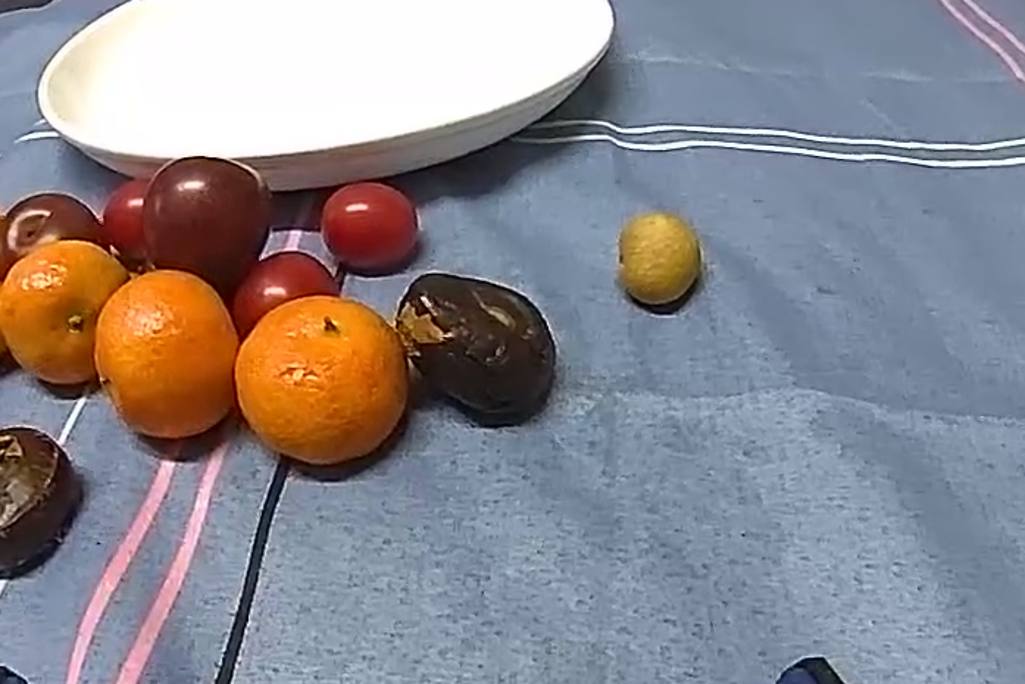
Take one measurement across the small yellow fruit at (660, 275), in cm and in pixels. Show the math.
True span ≈ 3.0 cm
Endpoints: (660, 212), (660, 312)
Span in the image = 312 − 212 = 100 px
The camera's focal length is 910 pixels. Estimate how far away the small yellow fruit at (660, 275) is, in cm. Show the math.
Depth = focal length × true span ÷ span in the image = 910 × 3.0 ÷ 100 = 27.3 cm
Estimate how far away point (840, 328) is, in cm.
24.8
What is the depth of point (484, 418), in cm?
23.9
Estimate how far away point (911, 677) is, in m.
0.168
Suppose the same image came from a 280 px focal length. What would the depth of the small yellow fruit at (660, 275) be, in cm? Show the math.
Depth = focal length × true span ÷ span in the image = 280 × 3.0 ÷ 100 = 8.4 cm
